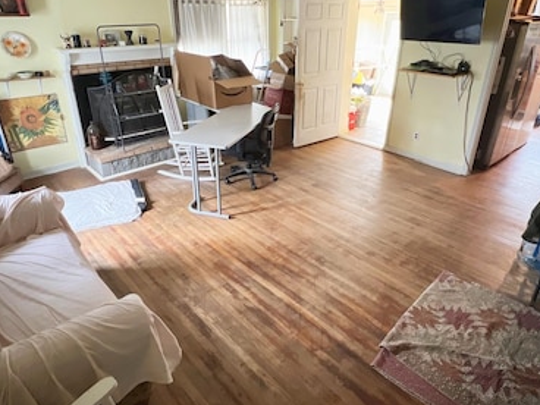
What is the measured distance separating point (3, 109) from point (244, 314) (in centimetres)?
340

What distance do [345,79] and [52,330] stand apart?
482 centimetres

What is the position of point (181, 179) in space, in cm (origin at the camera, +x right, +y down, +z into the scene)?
(-102, -28, 425)

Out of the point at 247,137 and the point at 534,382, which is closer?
the point at 534,382

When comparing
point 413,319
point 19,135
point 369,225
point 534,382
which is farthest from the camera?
point 19,135

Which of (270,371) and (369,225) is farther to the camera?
(369,225)

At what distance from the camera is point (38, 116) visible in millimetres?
4071

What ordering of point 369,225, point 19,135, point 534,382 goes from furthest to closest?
point 19,135, point 369,225, point 534,382

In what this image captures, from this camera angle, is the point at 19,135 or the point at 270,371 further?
the point at 19,135

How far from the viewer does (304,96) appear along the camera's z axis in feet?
15.8

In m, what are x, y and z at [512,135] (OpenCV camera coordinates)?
(3.10, -0.86, 4.54)

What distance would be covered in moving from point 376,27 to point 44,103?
6838 mm

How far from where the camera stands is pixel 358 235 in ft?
10.6

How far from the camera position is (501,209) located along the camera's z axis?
357 cm

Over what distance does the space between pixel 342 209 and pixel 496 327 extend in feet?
5.51

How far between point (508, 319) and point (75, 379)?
7.99 ft

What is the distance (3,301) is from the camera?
191cm

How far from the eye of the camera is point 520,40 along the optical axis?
377cm

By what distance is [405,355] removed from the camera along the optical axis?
6.99ft

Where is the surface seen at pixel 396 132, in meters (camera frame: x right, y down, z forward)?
(1.69, -0.94, 4.76)

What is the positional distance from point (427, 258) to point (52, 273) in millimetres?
2603

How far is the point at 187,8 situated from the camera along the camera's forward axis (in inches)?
182

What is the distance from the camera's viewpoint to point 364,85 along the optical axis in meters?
6.88
